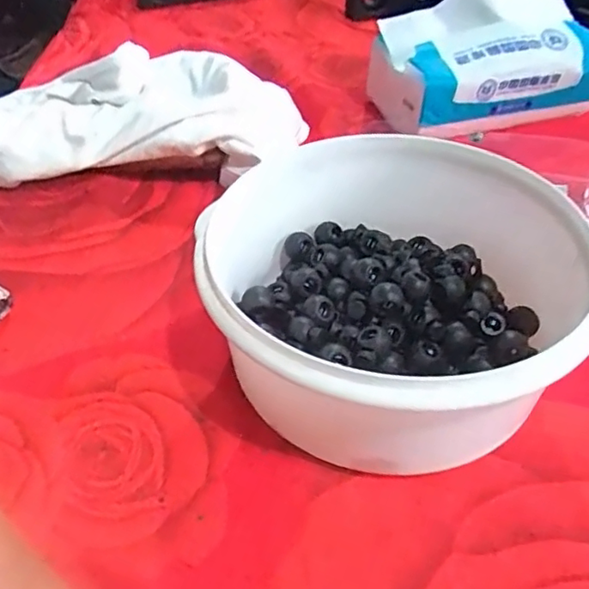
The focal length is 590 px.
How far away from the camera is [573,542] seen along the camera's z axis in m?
0.226

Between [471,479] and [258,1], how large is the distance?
1.976ft

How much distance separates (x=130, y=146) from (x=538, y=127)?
0.299m

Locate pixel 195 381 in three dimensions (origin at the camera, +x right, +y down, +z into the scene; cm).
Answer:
(-4.8, 4.2, 28.4)

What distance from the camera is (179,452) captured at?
0.258 m

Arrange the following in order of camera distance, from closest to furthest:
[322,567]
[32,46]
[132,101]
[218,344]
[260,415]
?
[322,567] < [260,415] < [218,344] < [132,101] < [32,46]

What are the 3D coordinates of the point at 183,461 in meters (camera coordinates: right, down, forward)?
(-0.049, 0.073, 0.255)

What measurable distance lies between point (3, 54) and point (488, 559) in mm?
975

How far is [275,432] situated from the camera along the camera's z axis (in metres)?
0.259

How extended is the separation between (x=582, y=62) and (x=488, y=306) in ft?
0.854

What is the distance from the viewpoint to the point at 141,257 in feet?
1.160

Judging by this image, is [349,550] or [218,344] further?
[218,344]

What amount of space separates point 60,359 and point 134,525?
0.102 metres

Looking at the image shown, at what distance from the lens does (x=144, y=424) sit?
26.7cm

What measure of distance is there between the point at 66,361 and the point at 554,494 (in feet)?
0.765

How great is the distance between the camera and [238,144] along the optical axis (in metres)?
0.378

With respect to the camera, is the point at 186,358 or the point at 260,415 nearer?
the point at 260,415

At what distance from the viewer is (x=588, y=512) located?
23.5 centimetres

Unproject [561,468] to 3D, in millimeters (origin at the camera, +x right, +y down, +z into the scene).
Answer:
(112, 73, 248)

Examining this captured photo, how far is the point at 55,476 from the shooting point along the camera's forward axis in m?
0.247

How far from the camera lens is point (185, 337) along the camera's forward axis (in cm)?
30.2

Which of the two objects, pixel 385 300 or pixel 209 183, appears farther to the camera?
pixel 209 183

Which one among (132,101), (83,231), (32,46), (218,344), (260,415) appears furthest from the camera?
(32,46)
